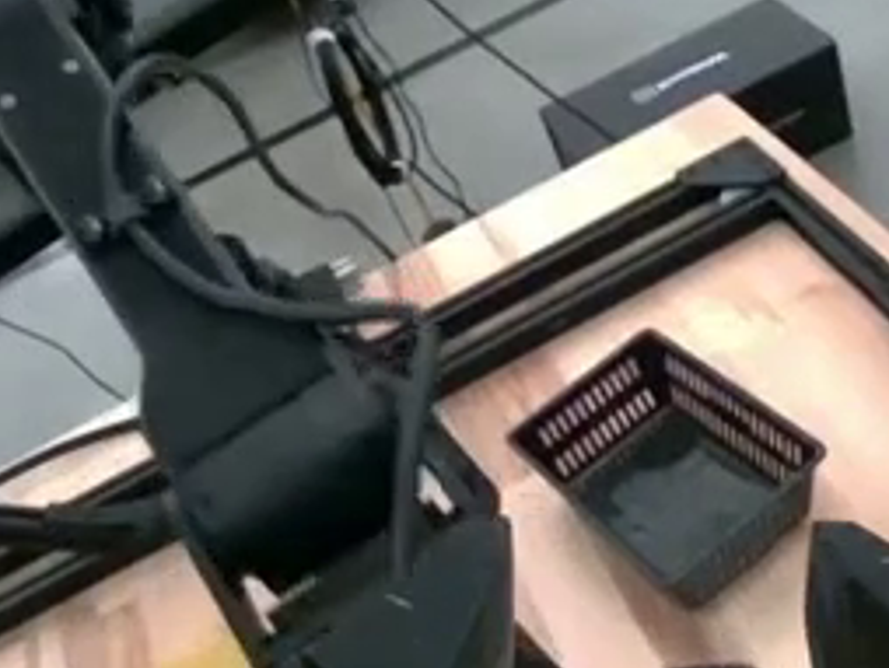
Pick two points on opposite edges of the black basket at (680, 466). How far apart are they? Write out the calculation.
Real size ≈ 11.7 cm
Edge pixels: (603, 533), (740, 388)
Size in pixels = sqrt((740 - 603)^2 + (533 - 388)^2) = 199 px
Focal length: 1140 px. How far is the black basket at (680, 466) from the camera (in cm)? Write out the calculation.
Distance from the camera = focal length * real size / size in pixels = 1140 * 11.7 / 199 = 67.0 cm
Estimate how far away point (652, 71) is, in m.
2.250
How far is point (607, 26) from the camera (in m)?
2.890
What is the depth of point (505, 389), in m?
0.768
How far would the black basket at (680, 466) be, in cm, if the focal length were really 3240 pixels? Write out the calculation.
Distance from the camera = focal length * real size / size in pixels = 3240 * 11.7 / 199 = 190.5 cm
